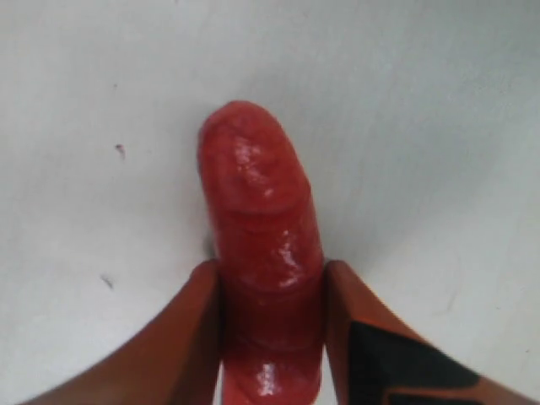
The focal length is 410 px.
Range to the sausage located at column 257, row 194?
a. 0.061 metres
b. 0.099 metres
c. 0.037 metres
b
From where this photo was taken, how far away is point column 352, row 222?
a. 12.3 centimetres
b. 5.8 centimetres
a
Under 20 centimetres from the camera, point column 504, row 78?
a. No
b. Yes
b
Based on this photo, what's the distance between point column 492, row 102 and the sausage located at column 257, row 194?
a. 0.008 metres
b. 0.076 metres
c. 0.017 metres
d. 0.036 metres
b
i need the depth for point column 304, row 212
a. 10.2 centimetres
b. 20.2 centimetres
a
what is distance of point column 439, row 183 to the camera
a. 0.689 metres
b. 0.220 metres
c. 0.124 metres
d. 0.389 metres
c
